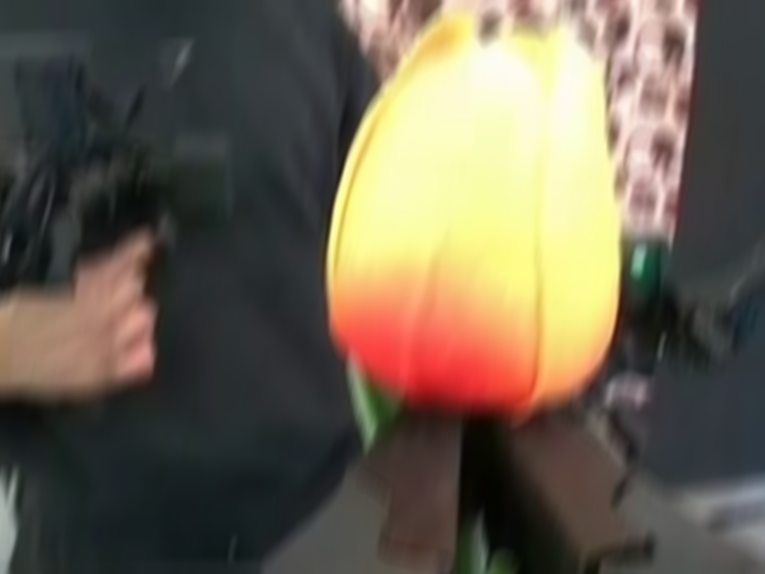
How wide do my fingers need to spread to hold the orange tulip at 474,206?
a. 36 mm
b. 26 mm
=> a.
